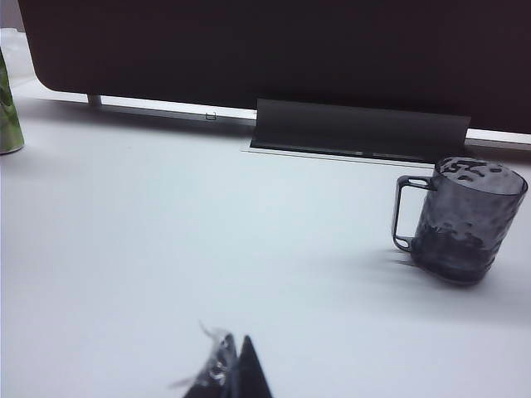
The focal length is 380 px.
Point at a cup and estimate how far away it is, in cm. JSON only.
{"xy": [461, 219], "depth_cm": 32.8}
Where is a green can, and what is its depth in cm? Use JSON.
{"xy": [7, 108], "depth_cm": 49.5}
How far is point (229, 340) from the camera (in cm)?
28.4
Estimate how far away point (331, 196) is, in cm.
48.8
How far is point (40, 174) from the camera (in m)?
0.483
